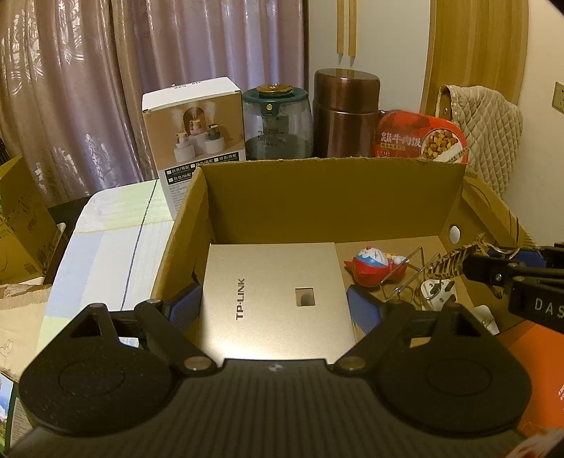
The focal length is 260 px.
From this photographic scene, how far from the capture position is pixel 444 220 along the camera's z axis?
0.328 m

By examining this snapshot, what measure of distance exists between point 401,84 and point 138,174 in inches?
49.95

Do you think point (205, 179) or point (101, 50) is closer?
point (205, 179)

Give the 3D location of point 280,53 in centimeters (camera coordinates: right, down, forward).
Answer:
(2.1, -82.1, 107.9)

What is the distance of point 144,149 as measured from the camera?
113.5 centimetres

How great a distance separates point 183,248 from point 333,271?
11.3 cm

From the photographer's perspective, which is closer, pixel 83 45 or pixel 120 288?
pixel 120 288

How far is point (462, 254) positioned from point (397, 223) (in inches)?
6.85

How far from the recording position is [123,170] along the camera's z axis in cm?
123.8

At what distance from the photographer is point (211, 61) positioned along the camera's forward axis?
3.280ft

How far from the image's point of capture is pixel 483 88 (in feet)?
1.455

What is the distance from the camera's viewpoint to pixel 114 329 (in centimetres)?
6.8

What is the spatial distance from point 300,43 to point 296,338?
1273 mm

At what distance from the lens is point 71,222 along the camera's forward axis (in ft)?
3.495

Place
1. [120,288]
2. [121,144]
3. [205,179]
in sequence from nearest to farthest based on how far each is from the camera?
1. [205,179]
2. [120,288]
3. [121,144]

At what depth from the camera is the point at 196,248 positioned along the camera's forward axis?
0.225m

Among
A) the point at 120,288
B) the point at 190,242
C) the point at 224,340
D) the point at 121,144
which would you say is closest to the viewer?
the point at 224,340

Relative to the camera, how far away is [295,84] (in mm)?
1173

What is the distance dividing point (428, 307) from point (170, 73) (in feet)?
4.137

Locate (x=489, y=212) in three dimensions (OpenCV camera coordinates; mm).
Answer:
(244, -14, 228)

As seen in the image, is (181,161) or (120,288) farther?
(181,161)

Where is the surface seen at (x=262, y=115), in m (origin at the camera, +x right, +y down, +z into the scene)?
(-0.018, -0.153, 0.348)

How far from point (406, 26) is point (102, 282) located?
31.35 inches
